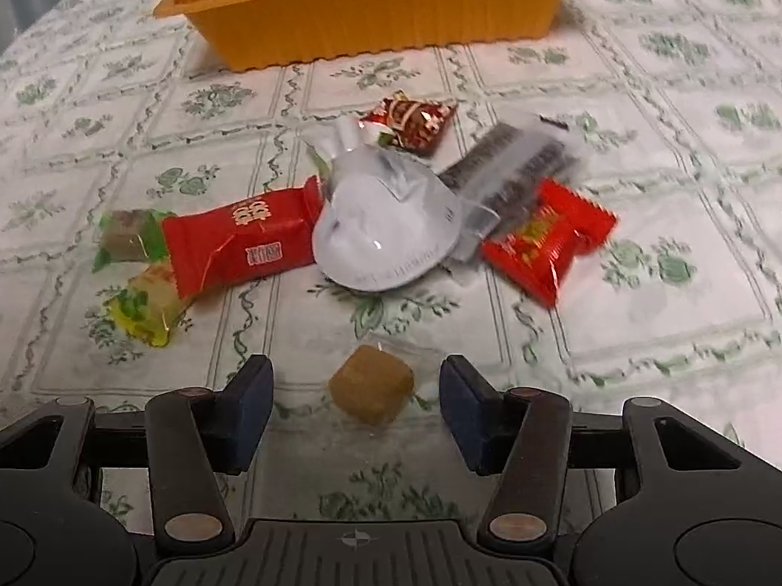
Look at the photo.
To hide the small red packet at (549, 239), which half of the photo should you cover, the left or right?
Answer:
right
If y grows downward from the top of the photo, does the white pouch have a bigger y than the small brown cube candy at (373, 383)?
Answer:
no
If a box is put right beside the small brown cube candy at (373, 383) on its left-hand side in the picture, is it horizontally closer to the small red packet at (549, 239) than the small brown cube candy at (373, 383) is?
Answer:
no
